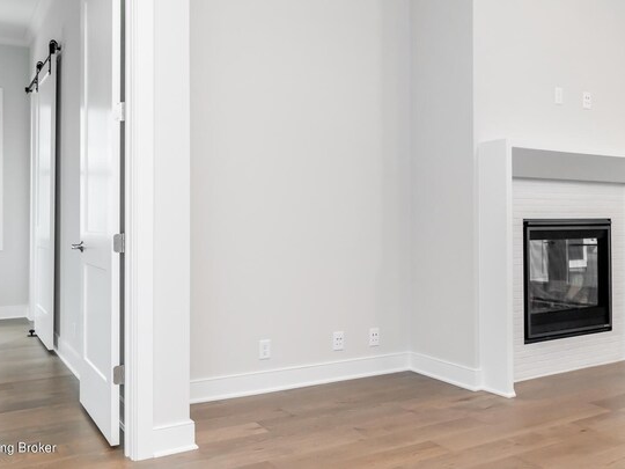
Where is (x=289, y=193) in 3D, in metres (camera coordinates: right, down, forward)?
(-0.14, -0.25, 3.62)

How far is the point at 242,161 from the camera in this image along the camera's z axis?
346 centimetres

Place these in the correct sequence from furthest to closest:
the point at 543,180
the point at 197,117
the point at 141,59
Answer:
1. the point at 543,180
2. the point at 197,117
3. the point at 141,59

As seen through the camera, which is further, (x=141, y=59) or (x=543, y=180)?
(x=543, y=180)

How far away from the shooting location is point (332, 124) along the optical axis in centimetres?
378

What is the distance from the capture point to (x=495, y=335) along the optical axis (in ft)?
11.3

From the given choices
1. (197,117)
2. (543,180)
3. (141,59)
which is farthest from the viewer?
(543,180)

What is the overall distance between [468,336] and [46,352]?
318 cm

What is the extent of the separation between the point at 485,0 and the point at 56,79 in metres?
3.17

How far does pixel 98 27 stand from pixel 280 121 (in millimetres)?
1167

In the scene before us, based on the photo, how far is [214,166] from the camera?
3.36m

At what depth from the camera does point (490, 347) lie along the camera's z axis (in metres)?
3.50

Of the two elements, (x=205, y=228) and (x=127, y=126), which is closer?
(x=127, y=126)

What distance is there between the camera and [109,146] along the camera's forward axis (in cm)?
263

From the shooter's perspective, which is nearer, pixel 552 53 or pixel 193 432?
pixel 193 432

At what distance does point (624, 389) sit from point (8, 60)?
247 inches

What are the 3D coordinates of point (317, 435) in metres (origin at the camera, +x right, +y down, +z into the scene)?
(0.02, 0.93, 2.76)

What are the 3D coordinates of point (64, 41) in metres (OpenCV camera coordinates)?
(-1.82, -1.41, 4.34)

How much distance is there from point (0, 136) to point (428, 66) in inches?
180

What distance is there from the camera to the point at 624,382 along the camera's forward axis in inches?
147

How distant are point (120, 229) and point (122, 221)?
0.04 meters

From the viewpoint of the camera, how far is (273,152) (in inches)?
140

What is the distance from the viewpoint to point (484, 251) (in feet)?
11.6
